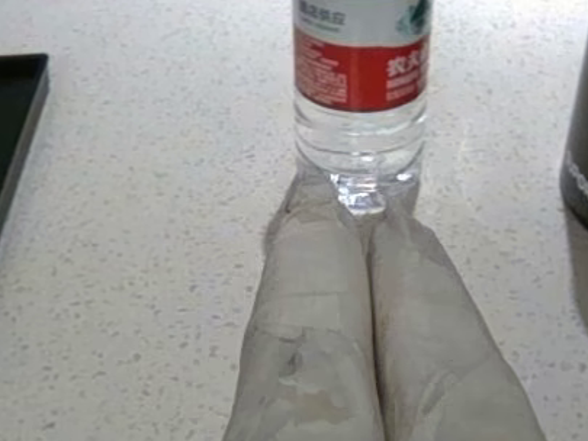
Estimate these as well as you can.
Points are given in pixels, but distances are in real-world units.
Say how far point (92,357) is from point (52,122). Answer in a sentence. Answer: The actual distance between point (92,357) and point (52,122) is close to 18.3 cm.
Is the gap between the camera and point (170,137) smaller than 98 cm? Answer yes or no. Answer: yes
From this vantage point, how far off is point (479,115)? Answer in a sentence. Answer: The distance from the camera to point (479,115) is 51.8 cm.
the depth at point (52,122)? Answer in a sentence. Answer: Point (52,122) is at a depth of 52.6 cm.
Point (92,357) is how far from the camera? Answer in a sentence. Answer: The depth of point (92,357) is 39.0 cm.
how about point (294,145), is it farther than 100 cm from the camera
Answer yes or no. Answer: no
